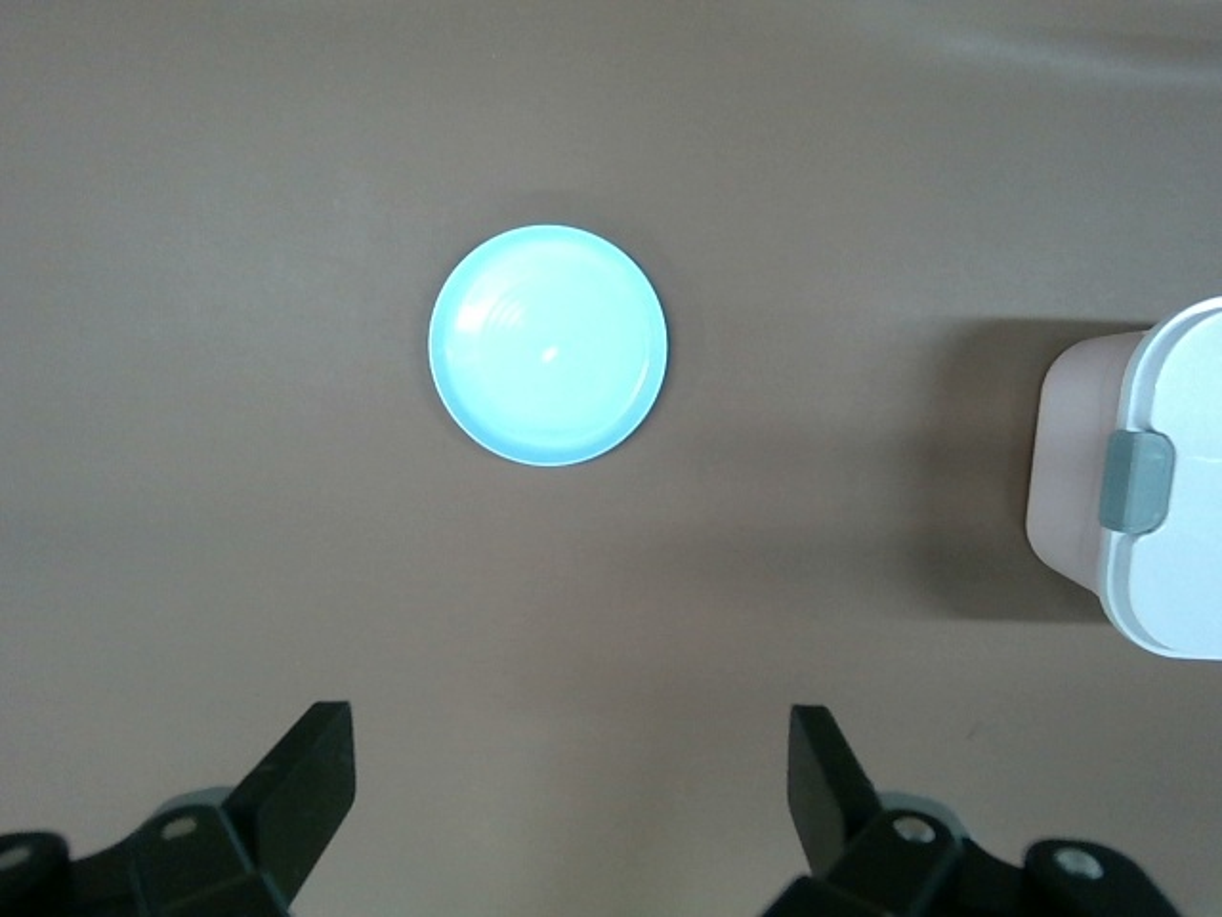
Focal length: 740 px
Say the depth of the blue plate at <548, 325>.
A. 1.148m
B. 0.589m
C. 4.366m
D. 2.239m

B

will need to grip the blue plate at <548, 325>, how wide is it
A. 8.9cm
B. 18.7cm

B

